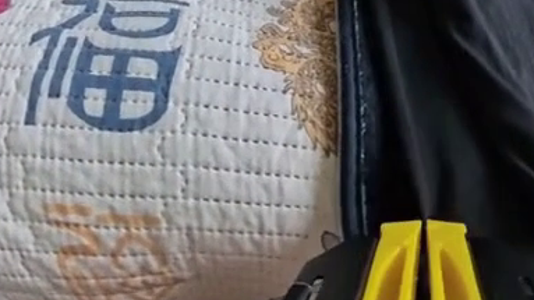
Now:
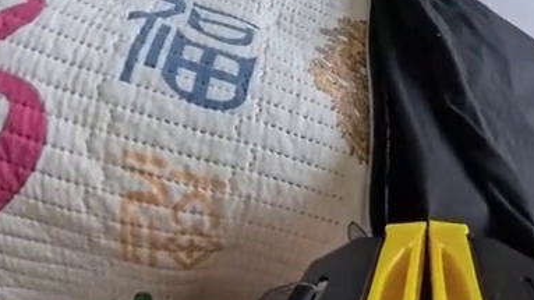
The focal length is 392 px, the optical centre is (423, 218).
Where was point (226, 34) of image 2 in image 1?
[144, 25]
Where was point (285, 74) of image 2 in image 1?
[219, 59]
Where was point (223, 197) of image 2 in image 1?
[161, 233]
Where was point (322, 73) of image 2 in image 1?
[274, 43]
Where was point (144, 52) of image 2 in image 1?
[47, 80]
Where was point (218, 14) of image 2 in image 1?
[136, 2]
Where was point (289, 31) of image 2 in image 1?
out of view
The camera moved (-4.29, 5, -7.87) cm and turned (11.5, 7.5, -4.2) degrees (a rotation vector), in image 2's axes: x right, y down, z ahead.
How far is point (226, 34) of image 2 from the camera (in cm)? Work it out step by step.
Match in image 1: (144, 25)
Lens distortion: too large to triangulate
Depth ≈ 28.5 cm
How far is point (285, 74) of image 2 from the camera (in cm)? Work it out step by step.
Match in image 1: (219, 59)
Lens distortion: too large to triangulate
Depth ≈ 30.7 cm
